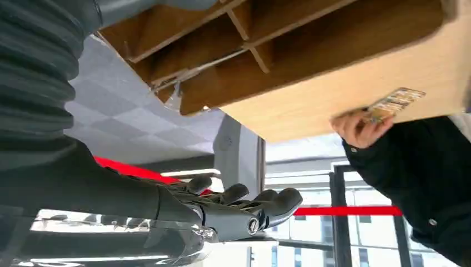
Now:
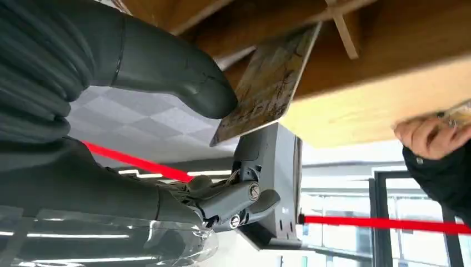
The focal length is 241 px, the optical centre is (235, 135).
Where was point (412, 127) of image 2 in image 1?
[344, 120]
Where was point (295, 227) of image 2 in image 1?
hidden
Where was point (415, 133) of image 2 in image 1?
[346, 126]
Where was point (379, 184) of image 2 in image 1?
[338, 178]
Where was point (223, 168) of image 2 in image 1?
[191, 168]
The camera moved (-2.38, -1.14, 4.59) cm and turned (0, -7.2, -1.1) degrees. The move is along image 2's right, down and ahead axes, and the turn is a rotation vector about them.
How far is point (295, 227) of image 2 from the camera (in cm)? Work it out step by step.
In image 1: hidden, so can't triangulate
Depth ~ 129.2 cm
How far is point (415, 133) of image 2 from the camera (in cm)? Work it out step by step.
In image 1: (346, 126)
Lens distortion: small
Without the rotation = (346, 126) rotated by (0, 7.2, 1.1) degrees = (385, 128)
Parallax in x = 385 - 415 = -30 px
Pixels from centre = 385 - 235 = 150 px
Depth = (focal length * move right - pixels from centre * move ahead) / parallax = (241 * (-2.38) - 150 * 4.59) / (-30) = (-573.58 - 688.5) / (-30) = -1262.08 / (-30) = 42.1 cm
